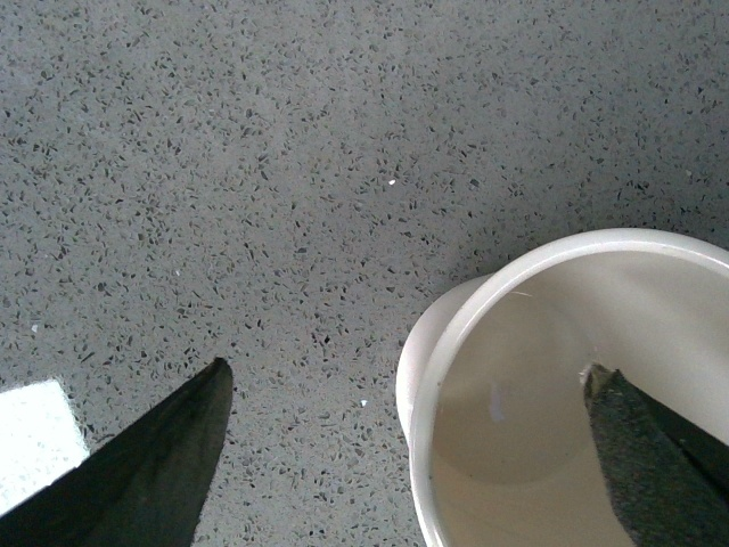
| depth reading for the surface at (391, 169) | 18.3 centimeters |
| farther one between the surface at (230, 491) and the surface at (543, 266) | The surface at (230, 491) |
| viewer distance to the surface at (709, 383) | 12.1 centimeters |
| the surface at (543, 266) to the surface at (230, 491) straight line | 14.4 centimeters |
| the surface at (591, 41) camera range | 19.0 centimeters |
